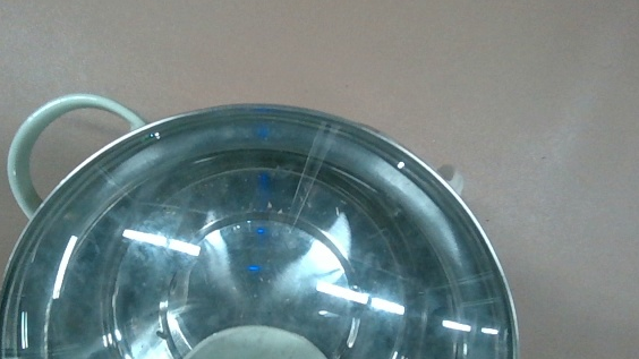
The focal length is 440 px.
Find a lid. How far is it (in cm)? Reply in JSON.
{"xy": [221, 218], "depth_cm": 27.8}
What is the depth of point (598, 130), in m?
0.324
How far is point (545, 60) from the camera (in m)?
0.316
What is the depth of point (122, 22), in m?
0.305
